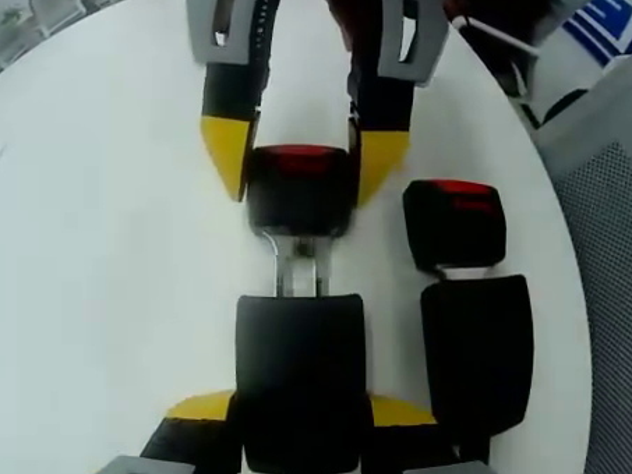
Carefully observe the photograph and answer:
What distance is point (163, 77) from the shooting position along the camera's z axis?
20.9 centimetres

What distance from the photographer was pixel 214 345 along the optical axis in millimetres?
125

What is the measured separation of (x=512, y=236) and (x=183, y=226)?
0.644 ft

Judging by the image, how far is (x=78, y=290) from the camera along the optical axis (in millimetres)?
129

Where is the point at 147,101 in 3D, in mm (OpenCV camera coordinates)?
(-135, -114, 195)

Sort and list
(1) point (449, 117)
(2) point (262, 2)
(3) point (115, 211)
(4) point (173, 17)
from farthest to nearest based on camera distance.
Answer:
1. (4) point (173, 17)
2. (1) point (449, 117)
3. (3) point (115, 211)
4. (2) point (262, 2)

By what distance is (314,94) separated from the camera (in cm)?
19.7

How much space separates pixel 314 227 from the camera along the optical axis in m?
0.134

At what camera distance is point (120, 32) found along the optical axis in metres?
0.277

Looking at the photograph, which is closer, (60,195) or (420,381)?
(420,381)

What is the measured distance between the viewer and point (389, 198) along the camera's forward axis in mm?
162

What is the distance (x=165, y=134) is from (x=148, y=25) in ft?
0.862

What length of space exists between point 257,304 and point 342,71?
195 mm

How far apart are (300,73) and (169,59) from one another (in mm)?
136

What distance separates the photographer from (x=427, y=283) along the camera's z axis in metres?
0.142

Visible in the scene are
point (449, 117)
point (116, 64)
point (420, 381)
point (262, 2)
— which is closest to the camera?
point (262, 2)

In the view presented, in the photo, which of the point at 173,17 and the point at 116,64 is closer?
the point at 116,64

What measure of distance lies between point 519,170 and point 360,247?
147 millimetres

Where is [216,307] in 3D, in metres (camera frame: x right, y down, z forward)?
(-0.047, 0.033, 0.132)

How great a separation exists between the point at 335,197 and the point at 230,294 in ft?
0.221

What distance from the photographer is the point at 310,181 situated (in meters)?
0.135

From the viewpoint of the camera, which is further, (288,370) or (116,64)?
(116,64)

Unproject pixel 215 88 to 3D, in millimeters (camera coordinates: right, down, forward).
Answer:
(-39, -61, 104)
